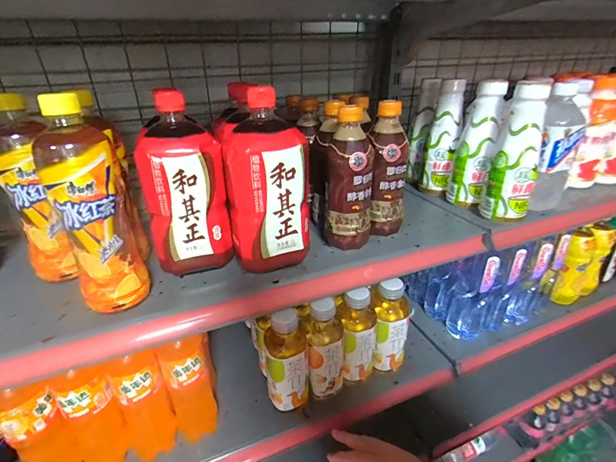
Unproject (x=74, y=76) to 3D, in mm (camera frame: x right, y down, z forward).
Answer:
(-337, -222, 470)

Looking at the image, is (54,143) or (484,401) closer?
(54,143)

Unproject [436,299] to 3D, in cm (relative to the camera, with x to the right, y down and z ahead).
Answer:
(29.0, 15.6, 77.8)

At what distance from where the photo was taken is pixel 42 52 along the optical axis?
441 millimetres

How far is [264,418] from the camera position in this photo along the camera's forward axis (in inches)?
23.68

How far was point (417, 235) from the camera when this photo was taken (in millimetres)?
516

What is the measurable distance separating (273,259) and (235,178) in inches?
4.33

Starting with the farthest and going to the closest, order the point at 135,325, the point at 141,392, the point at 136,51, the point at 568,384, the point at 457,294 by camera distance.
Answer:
the point at 568,384 > the point at 457,294 > the point at 136,51 > the point at 141,392 > the point at 135,325

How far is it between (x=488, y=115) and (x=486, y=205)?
145mm

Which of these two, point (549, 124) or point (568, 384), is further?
point (568, 384)

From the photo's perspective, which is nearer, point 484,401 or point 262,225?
point 262,225

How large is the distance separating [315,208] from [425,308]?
0.418 m

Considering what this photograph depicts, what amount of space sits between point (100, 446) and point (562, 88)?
846 millimetres

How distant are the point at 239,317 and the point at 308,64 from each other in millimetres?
467

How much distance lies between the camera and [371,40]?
0.633 m

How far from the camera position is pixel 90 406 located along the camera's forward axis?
0.419 metres

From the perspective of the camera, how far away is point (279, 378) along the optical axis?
51.5 centimetres

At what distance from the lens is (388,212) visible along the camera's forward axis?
0.485 meters

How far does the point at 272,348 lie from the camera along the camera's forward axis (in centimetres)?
50.4

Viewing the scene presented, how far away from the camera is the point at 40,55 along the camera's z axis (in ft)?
1.449

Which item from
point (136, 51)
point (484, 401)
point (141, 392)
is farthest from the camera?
point (484, 401)

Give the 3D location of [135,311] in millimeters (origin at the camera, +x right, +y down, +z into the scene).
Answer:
(-197, 91, 379)

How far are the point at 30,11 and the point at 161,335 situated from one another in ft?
1.449
